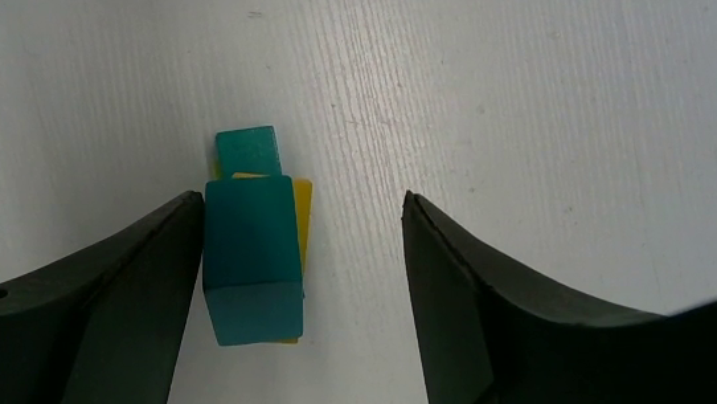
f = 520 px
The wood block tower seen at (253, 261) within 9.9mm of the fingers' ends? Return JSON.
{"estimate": false}

